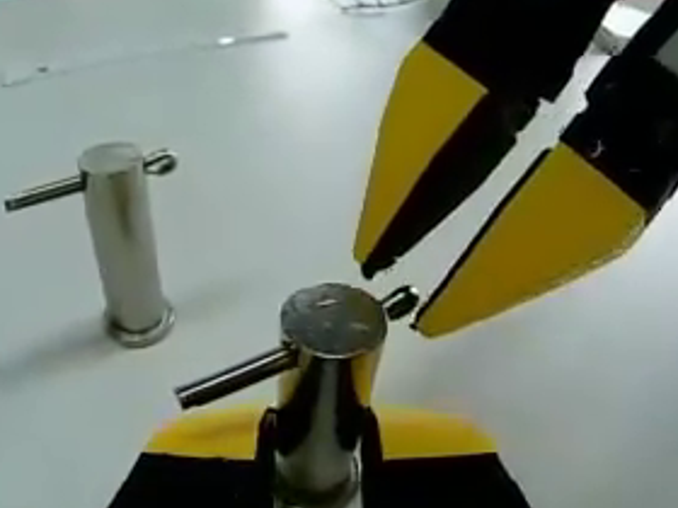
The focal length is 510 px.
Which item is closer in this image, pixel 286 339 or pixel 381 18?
pixel 286 339

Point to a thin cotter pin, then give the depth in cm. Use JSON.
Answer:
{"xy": [231, 378], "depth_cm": 8.8}

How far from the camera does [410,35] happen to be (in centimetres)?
55.7

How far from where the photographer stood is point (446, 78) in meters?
0.093

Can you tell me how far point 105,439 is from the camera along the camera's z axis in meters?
0.132

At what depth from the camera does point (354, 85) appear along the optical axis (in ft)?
1.281

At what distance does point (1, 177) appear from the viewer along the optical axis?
23.2 cm

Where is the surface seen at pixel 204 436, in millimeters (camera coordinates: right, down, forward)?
(-25, 35, 91)

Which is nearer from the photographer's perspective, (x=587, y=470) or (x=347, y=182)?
(x=587, y=470)

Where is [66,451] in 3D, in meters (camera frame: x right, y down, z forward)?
(-0.076, 0.059, 0.126)

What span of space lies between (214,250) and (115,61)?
0.291 metres

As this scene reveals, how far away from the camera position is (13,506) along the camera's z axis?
10.7 cm

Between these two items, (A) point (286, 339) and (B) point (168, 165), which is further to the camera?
(B) point (168, 165)

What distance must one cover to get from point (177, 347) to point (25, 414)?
57 mm

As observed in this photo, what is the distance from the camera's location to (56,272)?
184 millimetres

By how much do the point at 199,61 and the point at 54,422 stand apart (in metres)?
0.355

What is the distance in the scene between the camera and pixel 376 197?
10.4cm

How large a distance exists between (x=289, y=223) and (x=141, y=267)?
3.59 inches
